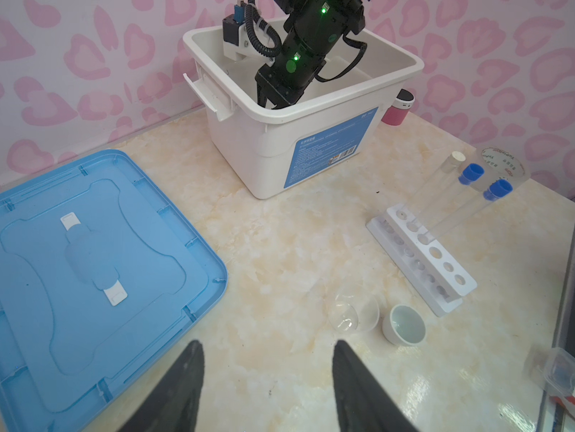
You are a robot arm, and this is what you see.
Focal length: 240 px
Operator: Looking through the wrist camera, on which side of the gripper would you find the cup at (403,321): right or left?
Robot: right
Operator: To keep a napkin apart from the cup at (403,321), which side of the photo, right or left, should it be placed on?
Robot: left
